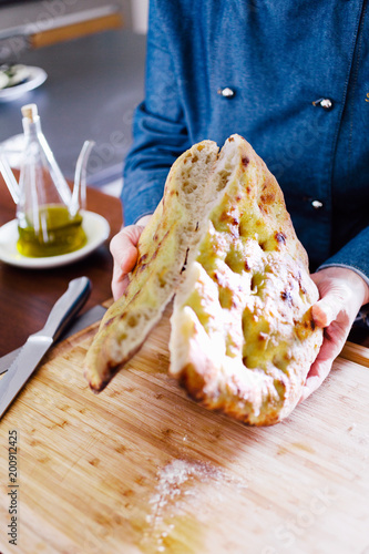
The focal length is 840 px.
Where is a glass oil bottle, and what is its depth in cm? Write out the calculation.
Pixel: (44, 198)
Edge pixels: (29, 104), (54, 255)
Span in the image = sqrt((54 - 29)^2 + (255 - 104)^2) = 153 px
Physical span: about 19.1 cm
Depth = focal length * physical span / span in the image = 840 * 19.1 / 153 = 104.9 cm
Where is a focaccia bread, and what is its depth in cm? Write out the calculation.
Pixel: (221, 288)
Edge pixels: (212, 142), (225, 412)
Span in the image = sqrt((225 - 212)^2 + (412 - 142)^2) = 270 px
Physical span: about 25.4 cm
Depth = focal length * physical span / span in the image = 840 * 25.4 / 270 = 79.0 cm
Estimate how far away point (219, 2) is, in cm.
97.9
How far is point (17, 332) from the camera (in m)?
0.950
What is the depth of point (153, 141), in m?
1.101
